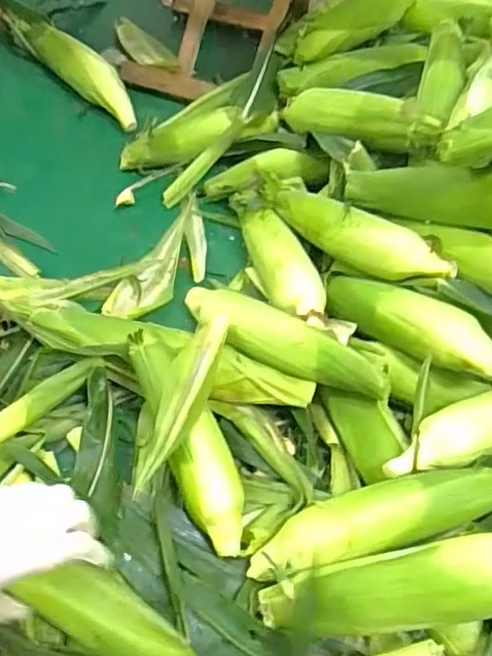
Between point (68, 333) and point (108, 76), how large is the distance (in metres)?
0.40

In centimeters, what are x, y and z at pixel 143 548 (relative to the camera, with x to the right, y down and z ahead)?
(-8.8, 18.7, 48.5)

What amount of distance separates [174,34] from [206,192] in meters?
0.43

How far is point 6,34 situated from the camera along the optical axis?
90.1 cm

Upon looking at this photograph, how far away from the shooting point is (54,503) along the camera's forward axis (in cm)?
42.8

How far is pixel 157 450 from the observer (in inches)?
20.10

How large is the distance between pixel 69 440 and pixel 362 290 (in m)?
0.34

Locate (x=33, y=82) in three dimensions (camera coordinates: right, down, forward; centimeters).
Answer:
(-31.6, -35.5, 88.9)

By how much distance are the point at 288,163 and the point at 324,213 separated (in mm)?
141

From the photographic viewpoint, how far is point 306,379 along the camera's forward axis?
58.5 centimetres

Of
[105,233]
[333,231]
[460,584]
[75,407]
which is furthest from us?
[105,233]

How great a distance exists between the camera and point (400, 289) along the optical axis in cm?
63.4

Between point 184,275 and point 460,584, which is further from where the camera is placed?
point 184,275

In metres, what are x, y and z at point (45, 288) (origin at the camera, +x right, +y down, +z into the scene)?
(-0.225, -0.041, 0.652)

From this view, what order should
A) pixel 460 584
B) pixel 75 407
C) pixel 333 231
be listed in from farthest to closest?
pixel 333 231, pixel 75 407, pixel 460 584

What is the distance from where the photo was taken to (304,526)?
503mm

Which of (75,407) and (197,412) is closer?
(197,412)

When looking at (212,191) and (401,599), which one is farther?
(212,191)

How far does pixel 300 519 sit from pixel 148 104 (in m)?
0.65

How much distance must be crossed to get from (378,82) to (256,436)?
50.4 centimetres

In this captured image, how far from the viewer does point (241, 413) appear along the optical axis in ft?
1.96

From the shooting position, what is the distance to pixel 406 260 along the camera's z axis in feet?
2.06

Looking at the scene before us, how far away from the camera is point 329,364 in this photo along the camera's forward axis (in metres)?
0.57
